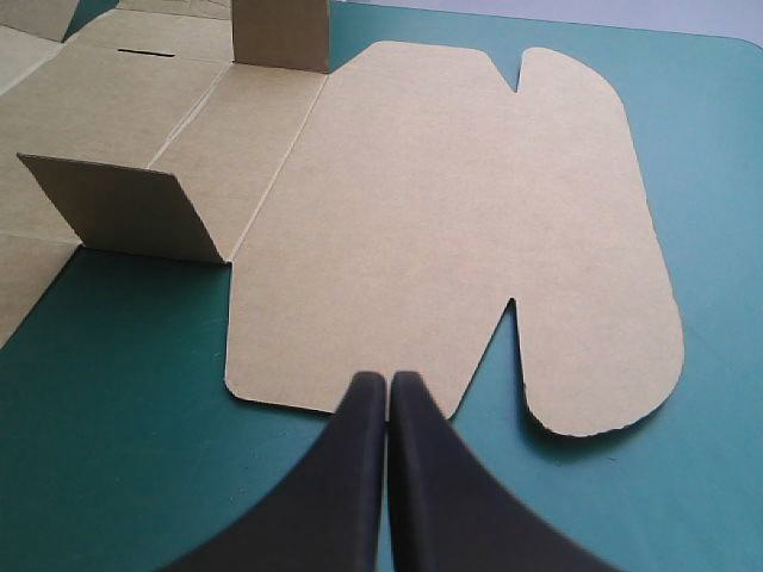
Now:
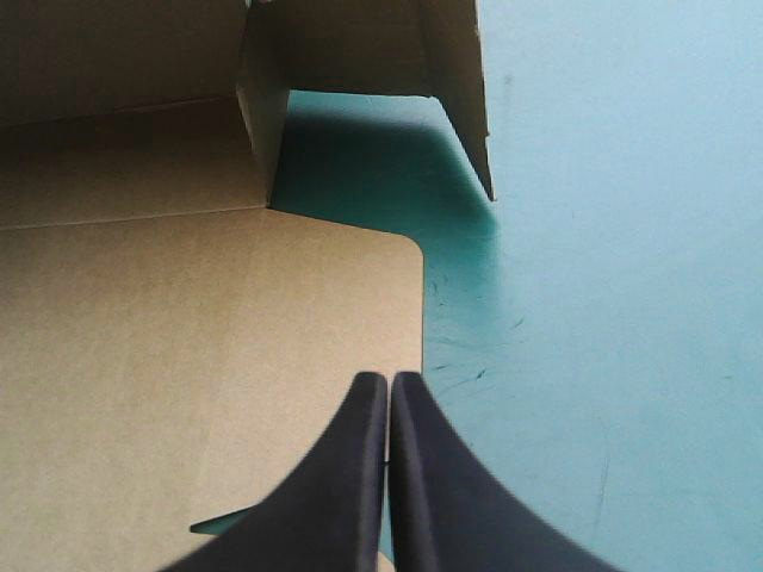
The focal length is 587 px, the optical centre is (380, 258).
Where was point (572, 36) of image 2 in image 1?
[517, 167]
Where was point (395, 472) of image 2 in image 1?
on the gripper
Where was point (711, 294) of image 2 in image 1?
[600, 388]
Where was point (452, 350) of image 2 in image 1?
hidden
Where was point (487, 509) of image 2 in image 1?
on the gripper
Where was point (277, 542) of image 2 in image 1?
on the gripper
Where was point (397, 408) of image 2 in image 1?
on the gripper
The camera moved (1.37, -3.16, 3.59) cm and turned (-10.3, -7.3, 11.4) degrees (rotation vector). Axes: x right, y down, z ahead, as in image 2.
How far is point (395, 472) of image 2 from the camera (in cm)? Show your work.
Same point in image 1: it moves with the camera, so can't triangulate
Estimated depth ~ 9.5 cm
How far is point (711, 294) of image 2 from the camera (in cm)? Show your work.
Same point in image 1: (600, 388)
Lens distortion: small
With the camera's turn undone = (600, 388) rotated by (10.3, 7.3, -11.4) degrees = (697, 230)
Shift in y = 230 - 294 = -64 px
Pixels from centre = 230 - 258 = -28 px
Depth = (focal length * move down - pixels from centre * move ahead) / shift = (587 * (-3.16) - (-28) * 3.59) / (-64) = (-1854.92 - (-100.52)) / (-64) = -1754.4 / (-64) = 27.4 cm
